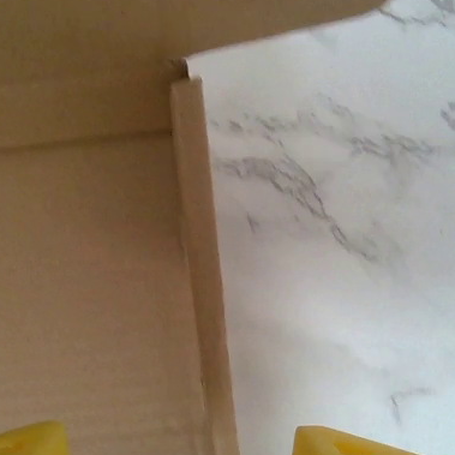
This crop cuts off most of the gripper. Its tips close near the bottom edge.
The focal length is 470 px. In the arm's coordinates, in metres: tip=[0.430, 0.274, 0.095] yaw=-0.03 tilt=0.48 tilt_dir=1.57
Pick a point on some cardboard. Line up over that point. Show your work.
Cardboard: pixel (6, 261)
Going straight down, the gripper lands at: (186, 373)
Gap right in the picture ≈ -0.067 m
Gap up in the picture ≈ 0.041 m
Picture right, in the arm's axes = (cos(yaw), sin(yaw)) = (cos(-0.03), sin(-0.03)) = (1.000, -0.030)
Picture up, in the arm's axes = (-sin(yaw), cos(yaw)) = (0.030, 1.000)
Move = gap right × picture right + gap up × picture up = -0.067 × (1.000, -0.030) + 0.041 × (0.030, 1.000) = (-0.066, 0.043) m
New position = tip + move = (0.430, 0.274) + (-0.066, 0.043) = (0.364, 0.317) m
Distance to move = √((-0.066)² + 0.043²) = 0.079 m
Lined up before the move (within 0.02 m)? 0.079 ≥ 0.02, so no
